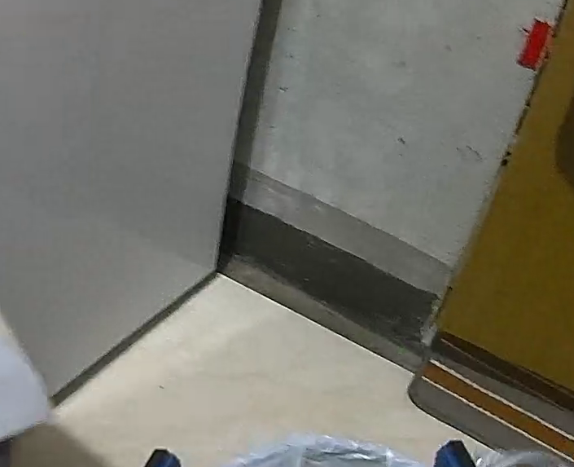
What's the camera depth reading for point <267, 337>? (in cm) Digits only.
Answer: 88.7
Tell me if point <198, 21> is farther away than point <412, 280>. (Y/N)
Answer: N.
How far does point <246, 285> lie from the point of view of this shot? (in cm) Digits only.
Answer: 101.2
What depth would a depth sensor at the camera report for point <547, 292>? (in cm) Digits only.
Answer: 72.7
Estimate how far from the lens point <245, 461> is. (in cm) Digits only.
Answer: 35.3
